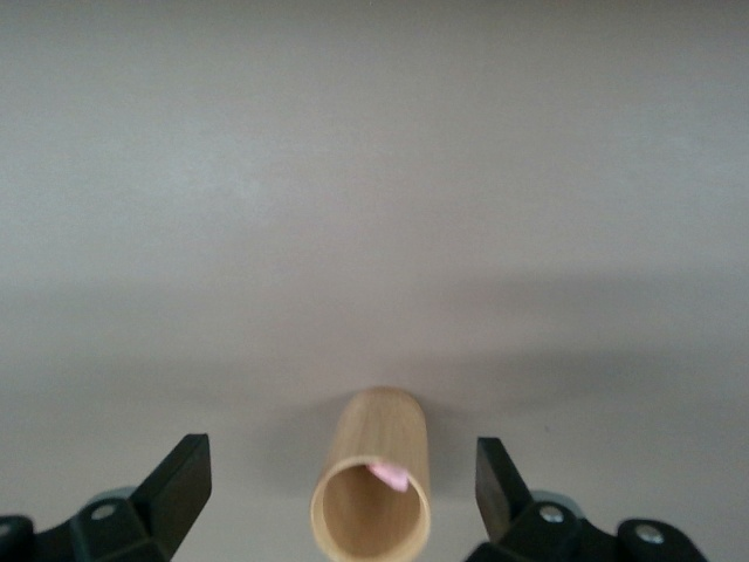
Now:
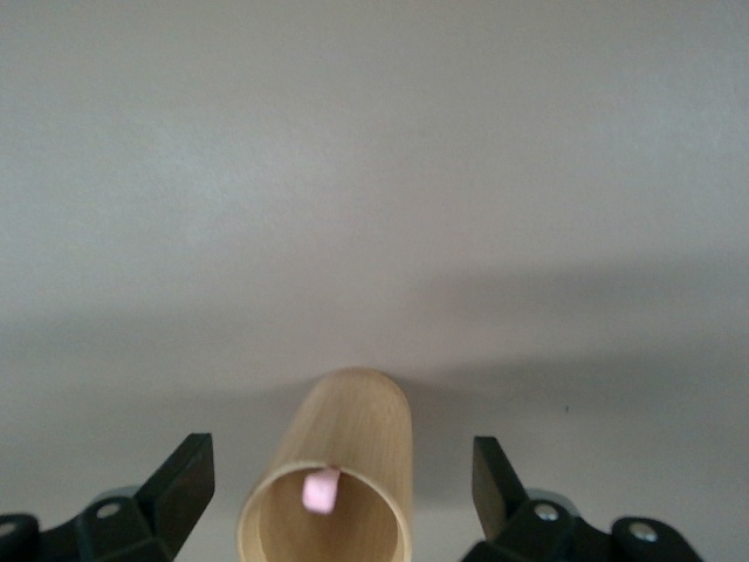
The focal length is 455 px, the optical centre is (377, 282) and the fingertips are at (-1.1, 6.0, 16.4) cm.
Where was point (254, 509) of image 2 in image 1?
[322, 494]
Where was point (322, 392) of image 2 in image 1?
[362, 404]
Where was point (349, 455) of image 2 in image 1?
[391, 455]
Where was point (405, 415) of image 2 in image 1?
[424, 429]
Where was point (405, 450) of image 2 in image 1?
[426, 454]
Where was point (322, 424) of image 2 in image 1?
[368, 429]
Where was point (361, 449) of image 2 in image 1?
[398, 451]
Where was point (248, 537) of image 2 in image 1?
[318, 516]
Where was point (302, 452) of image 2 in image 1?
[359, 449]
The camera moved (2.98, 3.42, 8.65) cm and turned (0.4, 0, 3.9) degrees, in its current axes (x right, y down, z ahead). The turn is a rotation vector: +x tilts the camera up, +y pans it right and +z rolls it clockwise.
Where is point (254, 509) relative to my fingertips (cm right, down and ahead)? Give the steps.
In image 1: (322, 494)
Lens distortion: small
Corrected for the turn = (322, 494) rotated by (-0.4, 0, -3.9) degrees = (337, 501)
Shift in x = 337 − 254 = 83 px
Pixels from centre = 337 − 377 = -40 px
Depth = (focal length × move right − pixels from centre × move ahead) / shift = (455 × 2.98 − (-40) × 8.65) / 83 = (1355.9 − (-346)) / 83 = 1701.9 / 83 = 20.5 cm
Right of the camera = (x − centre x) × depth / focal length = (254 − 377) × 20.5 / 455 = -5.5 cm
Down from the camera = (y − centre y) × depth / focal length = (509 − 282) × 20.5 / 455 = 10.2 cm
Offset = (right, down, depth) − fingertips = (-5.5, 10.2, 20.5) − (-1.1, 6.0, 16.4) = (-4.4, 4.2, 4.1) cm
Between the fingers? no
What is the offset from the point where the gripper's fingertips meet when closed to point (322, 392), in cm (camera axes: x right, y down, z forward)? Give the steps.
In image 1: (362, 404)
Lens distortion: small
Corrected for the turn = (362, 404) rotated by (-0.4, 0, -3.9) degrees = (370, 408)
Shift in x = 370 − 322 = 48 px
Pixels from centre = 370 − 377 = -7 px
Depth = (focal length × move right − pixels from centre × move ahead) / shift = (455 × 2.98 − (-7) × 8.65) / 48 = (1355.9 − (-60.55)) / 48 = 1416.45 / 48 = 29.5 cm
Right of the camera = (x − centre x) × depth / focal length = (322 − 377) × 29.5 / 455 = -3.6 cm
Down from the camera = (y − centre y) × depth / focal length = (392 − 282) × 29.5 / 455 = 7.1 cm
Offset = (right, down, depth) − fingertips = (-3.6, 7.1, 29.5) − (-1.1, 6.0, 16.4) = (-2.5, 1.1, 13.1) cm
Between the fingers? no
